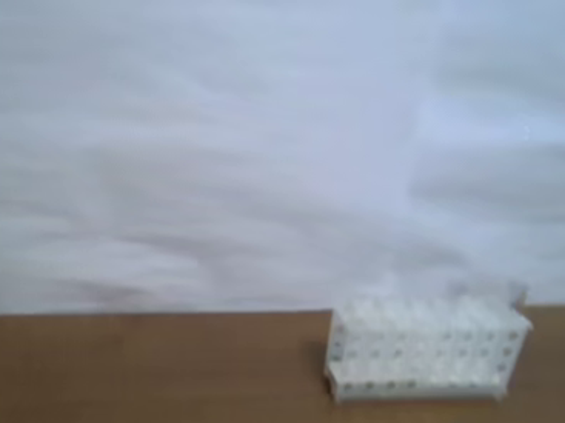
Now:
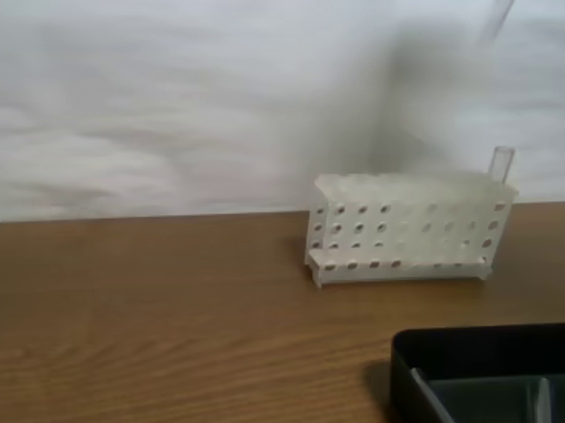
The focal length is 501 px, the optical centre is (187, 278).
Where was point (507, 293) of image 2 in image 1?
[521, 418]
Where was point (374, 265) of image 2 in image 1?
[391, 384]
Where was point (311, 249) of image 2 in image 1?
[331, 362]
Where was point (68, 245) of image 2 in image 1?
[103, 344]
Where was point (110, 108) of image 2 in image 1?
[147, 219]
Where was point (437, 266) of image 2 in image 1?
[454, 387]
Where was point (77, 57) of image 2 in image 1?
[119, 176]
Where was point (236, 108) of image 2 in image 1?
[264, 220]
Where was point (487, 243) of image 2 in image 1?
[501, 367]
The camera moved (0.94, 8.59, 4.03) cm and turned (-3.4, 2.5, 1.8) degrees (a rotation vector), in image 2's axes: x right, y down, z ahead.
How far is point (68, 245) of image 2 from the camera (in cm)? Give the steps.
Match in image 1: (103, 344)
Lens distortion: small
Corrected for the turn = (103, 344) rotated by (3.4, -2.5, -1.8) degrees = (83, 317)
Parallax in y = 317 - 245 = 72 px
Pixels from centre = 317 - 278 = 39 px
Depth = (focal length · move down - pixels from centre · move ahead) / parallax = (501 · 8.59 - 39 · 4.03) / 72 = (4303.59 - 157.17) / 72 = 4146.42 / 72 = 57.6 cm
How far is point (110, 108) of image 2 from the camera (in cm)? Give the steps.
Match in image 1: (147, 219)
Lens distortion: small
Corrected for the turn = (147, 219) rotated by (3.4, -2.5, -1.8) degrees = (122, 190)
Parallax in y = 190 - 108 = 82 px
Pixels from centre = 190 - 278 = -88 px
Depth = (focal length · move down - pixels from centre · move ahead) / parallax = (501 · 8.59 - (-88) · 4.03) / 82 = (4303.59 - (-354.64)) / 82 = 4658.23 / 82 = 56.8 cm
